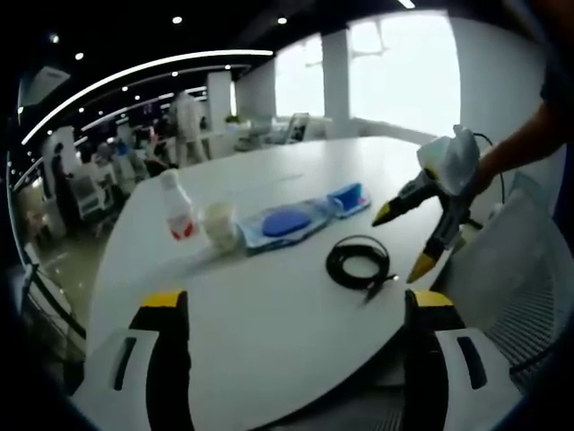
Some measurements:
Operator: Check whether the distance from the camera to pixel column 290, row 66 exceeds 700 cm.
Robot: no
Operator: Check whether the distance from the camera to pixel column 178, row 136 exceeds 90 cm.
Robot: yes
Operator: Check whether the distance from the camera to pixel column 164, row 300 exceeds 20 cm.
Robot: no
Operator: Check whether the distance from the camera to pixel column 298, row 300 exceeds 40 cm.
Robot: no
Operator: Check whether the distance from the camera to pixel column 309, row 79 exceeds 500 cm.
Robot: no
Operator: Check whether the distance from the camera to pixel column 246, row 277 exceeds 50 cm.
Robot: no
